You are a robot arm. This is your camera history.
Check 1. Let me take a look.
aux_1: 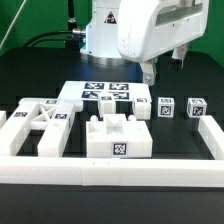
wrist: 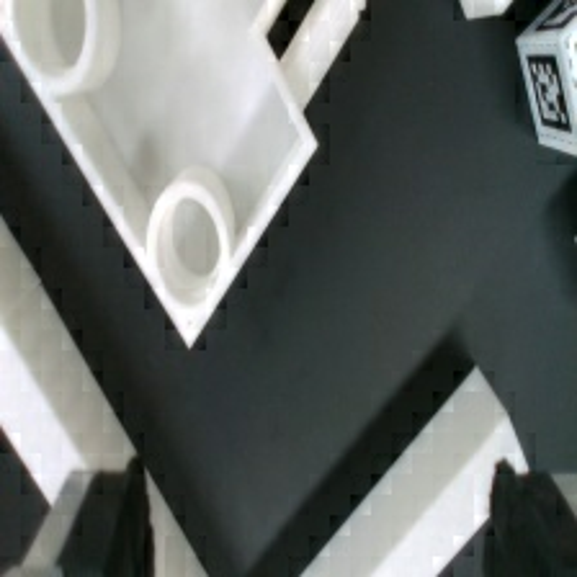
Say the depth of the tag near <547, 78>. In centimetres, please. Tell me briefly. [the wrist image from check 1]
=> 16.8 cm or so.
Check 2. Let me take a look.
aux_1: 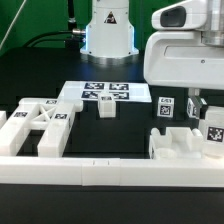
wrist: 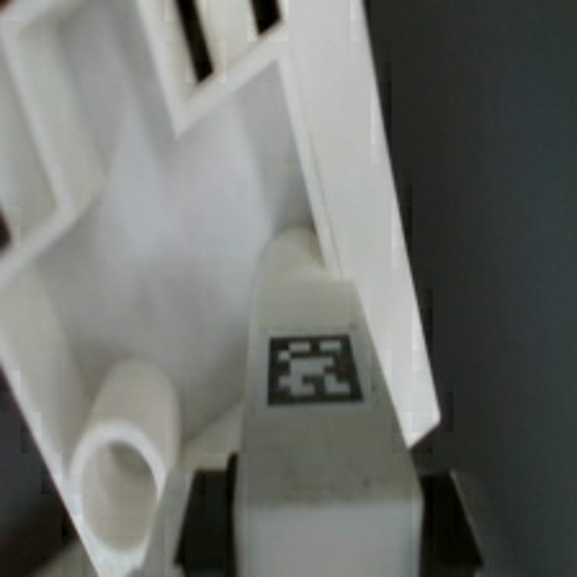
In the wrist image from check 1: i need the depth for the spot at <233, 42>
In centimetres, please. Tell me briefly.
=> 17.6 cm.
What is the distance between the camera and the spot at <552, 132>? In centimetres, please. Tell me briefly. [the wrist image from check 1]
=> Roughly 17.5 cm from the viewpoint.
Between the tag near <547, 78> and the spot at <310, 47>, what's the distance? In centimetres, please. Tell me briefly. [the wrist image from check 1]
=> It comes to 9.8 cm.
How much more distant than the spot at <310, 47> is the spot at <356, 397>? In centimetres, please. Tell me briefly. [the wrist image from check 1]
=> It's 4.6 cm farther away.
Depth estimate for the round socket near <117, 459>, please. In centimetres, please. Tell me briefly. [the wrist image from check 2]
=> 16.5 cm, roughly.
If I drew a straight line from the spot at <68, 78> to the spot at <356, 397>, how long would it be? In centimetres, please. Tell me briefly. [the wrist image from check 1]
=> Just about 15.0 cm.
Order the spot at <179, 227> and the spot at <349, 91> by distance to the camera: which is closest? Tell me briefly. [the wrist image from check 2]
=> The spot at <349, 91> sits closer.
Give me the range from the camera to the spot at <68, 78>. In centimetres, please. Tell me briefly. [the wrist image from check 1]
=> Depth: 15.2 cm.
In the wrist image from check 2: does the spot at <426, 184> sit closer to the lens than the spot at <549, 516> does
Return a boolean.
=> True
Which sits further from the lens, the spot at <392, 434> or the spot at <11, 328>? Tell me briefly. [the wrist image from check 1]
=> The spot at <392, 434> is deeper.
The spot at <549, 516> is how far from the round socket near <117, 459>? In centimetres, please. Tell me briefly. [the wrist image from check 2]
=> I'd say 19.9 cm.
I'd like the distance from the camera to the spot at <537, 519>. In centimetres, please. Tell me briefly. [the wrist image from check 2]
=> Somewhere near 19.6 cm.
